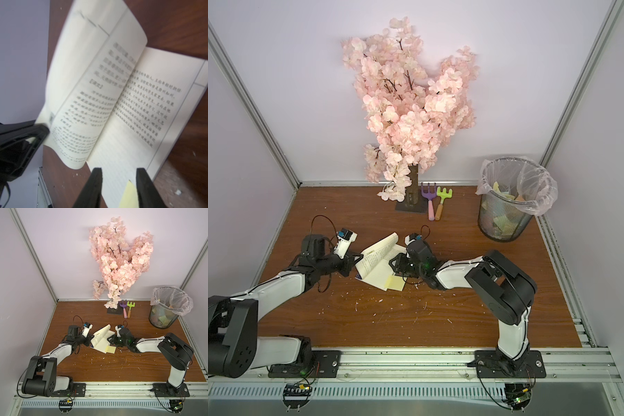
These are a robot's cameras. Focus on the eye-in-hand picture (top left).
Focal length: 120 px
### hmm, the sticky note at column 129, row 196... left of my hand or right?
right

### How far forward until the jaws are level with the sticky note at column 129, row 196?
12 millimeters

